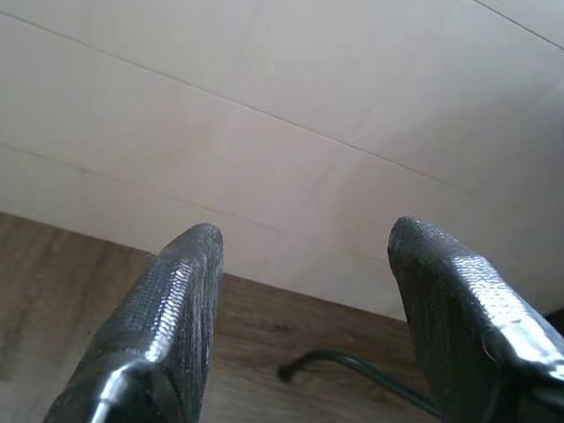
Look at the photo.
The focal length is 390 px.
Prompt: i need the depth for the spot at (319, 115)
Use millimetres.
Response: approx. 547mm

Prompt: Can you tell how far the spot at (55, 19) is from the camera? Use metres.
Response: approx. 0.46m

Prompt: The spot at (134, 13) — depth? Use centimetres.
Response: approx. 45cm

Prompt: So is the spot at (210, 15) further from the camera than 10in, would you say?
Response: yes

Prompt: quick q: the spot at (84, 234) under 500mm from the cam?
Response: no

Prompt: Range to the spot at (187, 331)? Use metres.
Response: approx. 0.07m

